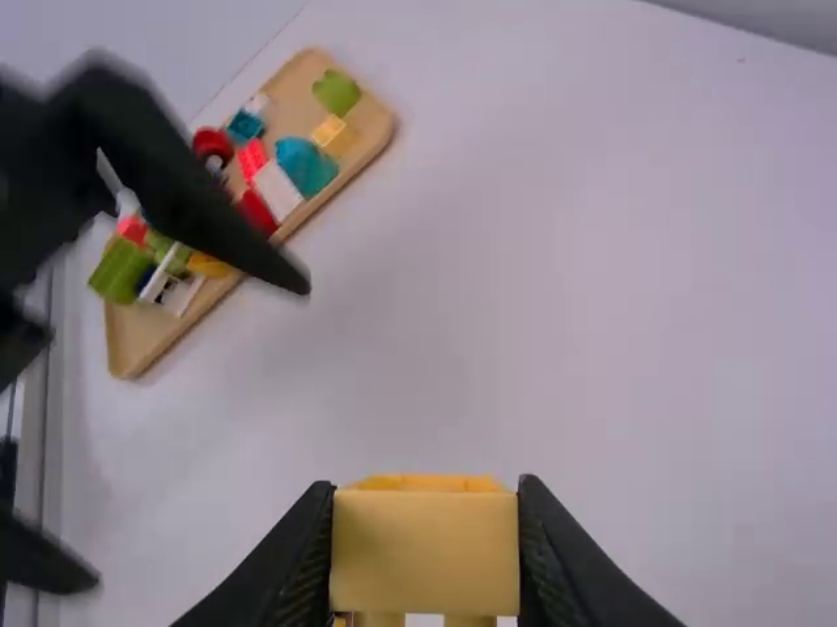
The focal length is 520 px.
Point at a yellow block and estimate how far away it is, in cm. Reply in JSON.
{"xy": [413, 549], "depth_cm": 8.5}
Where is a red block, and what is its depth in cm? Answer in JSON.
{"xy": [251, 156], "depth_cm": 56.1}
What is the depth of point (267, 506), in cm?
35.5
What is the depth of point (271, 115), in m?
0.614
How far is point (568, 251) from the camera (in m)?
0.327
